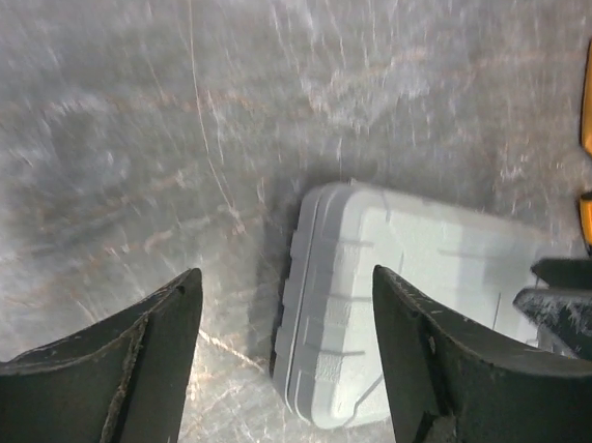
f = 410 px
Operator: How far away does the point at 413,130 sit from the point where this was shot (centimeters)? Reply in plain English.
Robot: Relative to the camera, the point at 413,130 sits at a depth of 26.5 centimeters.
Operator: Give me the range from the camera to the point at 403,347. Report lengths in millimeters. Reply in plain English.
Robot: Looking through the camera, the point at 403,347 is about 109 millimeters away.
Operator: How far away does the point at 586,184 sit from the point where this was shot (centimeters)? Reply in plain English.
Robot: The estimated depth of the point at 586,184 from the camera is 40.6 centimeters.
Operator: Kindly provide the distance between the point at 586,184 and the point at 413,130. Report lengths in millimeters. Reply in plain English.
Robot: The distance separating the point at 586,184 and the point at 413,130 is roughly 258 millimeters.
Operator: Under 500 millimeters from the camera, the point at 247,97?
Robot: Yes
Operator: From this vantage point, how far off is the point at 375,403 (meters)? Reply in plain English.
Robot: The distance from the camera to the point at 375,403 is 0.199 meters.
